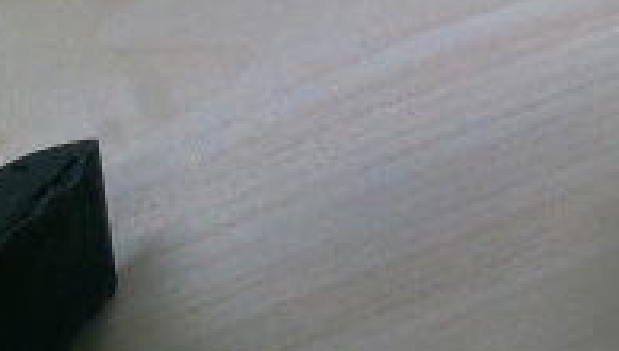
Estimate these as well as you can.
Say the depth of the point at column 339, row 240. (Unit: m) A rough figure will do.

From the viewpoint of this photo, the point at column 339, row 240 is 0.10 meters away.

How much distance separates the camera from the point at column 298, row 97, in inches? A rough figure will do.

The point at column 298, row 97 appears at a camera distance of 5 inches.

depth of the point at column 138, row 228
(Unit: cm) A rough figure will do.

The camera is separated from the point at column 138, row 228 by 11 centimeters.

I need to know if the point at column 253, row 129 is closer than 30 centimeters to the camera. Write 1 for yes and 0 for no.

1

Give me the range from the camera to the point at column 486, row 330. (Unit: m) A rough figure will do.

The point at column 486, row 330 is at a depth of 0.10 meters.

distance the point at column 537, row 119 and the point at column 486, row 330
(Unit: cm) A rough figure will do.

The point at column 537, row 119 and the point at column 486, row 330 sit about 4 centimeters from each other.

